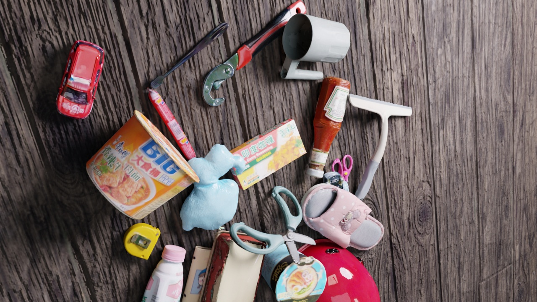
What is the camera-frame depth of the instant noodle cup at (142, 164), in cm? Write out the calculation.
Edge pixels: (109, 138), (167, 200)
Real span across the view ≈ 13.4 cm
Apparent span = √((167 − 109)² + (200 − 138)²) = 85 px
Focal length ≈ 380 px
Distance from the camera = focal length × real span ÷ apparent span = 380 × 13.4 ÷ 85 = 59.9 cm
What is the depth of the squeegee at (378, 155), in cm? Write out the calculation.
Edge pixels: (354, 94), (362, 199)
Real span across the view ≈ 23.5 cm
Apparent span = √((362 − 354)² + (199 − 94)²) = 105 px
Distance from the camera = focal length × real span ÷ apparent span = 380 × 23.5 ÷ 105 = 85.0 cm
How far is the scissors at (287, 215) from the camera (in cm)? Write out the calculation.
Edge pixels: (236, 243), (292, 193)
Real span across the view ≈ 14.4 cm
Apparent span = √((292 − 236)² + (243 − 193)²) = 75 px
Distance from the camera = focal length × real span ÷ apparent span = 380 × 14.4 ÷ 75 = 73.0 cm
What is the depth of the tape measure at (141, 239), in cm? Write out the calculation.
Edge pixels: (147, 223), (132, 255)
Real span across the view ≈ 6.2 cm
Apparent span = √((147 − 132)² + (255 − 223)²) = 35 px
Distance from the camera = focal length × real span ÷ apparent span = 380 × 6.2 ÷ 35 = 67.3 cm
